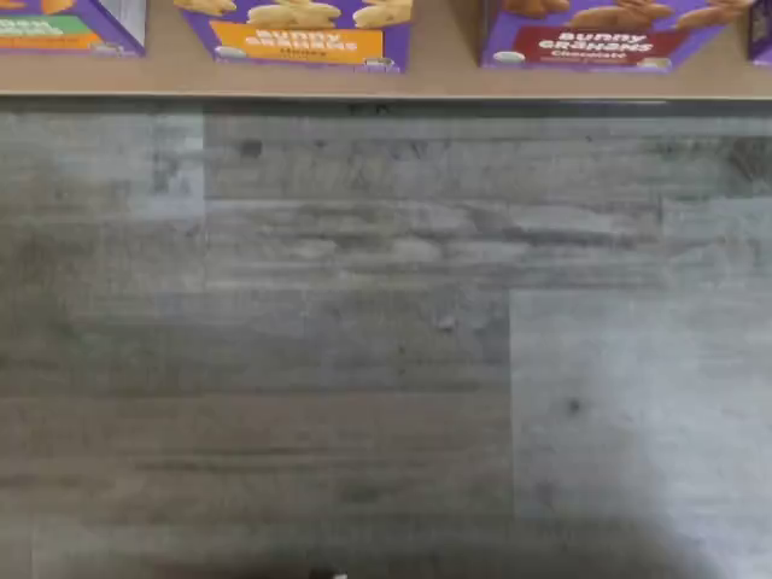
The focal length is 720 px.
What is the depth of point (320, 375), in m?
0.587
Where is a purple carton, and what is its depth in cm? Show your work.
Pixel: (363, 35)
Edge pixels: (199, 36), (408, 36)
Size in the image = 408 - 199 = 209 px
Real size ≈ 13.4 cm
Distance from the camera = focal length × real size / size in the image = 720 × 13.4 / 209 = 46.2 cm
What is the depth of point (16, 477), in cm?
58.1
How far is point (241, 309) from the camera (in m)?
0.587
